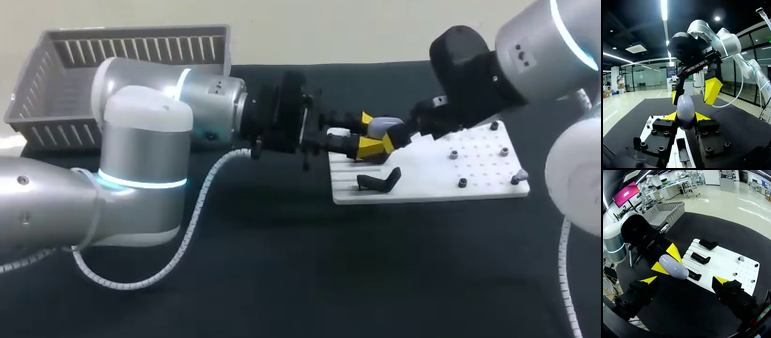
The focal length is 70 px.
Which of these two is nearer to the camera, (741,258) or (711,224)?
(741,258)

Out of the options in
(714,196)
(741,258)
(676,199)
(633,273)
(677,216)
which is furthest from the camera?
(676,199)

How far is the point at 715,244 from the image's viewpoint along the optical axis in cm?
23.0

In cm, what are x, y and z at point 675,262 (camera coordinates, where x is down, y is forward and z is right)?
(1.2, 10.8, -1.6)

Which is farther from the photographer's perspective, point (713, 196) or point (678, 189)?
point (678, 189)

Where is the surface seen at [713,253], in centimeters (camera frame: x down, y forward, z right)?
(0.0, 25.3, 9.4)

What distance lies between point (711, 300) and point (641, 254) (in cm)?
23.5

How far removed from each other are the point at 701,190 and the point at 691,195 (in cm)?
77.4

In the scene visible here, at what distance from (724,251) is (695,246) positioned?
0.370 ft

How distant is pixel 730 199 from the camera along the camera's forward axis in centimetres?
170.9

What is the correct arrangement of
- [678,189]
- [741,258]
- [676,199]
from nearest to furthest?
1. [741,258]
2. [676,199]
3. [678,189]

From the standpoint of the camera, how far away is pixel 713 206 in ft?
5.49

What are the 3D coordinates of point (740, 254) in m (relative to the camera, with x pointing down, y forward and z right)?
(0.002, 0.225, 0.199)

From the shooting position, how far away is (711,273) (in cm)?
22.4

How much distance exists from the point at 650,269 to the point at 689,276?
0.603ft

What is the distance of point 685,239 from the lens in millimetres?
325

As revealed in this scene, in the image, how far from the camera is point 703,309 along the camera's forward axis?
181 mm

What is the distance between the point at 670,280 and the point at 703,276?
11.9cm

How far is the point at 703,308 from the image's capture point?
0.594 ft

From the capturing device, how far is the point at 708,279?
0.22 m

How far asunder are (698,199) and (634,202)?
4.25 meters

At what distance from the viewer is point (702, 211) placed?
5.419 ft

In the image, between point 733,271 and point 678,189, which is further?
point 678,189
